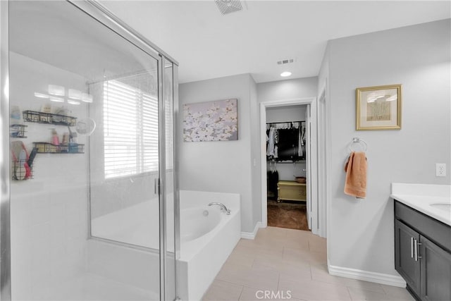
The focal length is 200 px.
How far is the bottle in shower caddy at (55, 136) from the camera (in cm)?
116.9
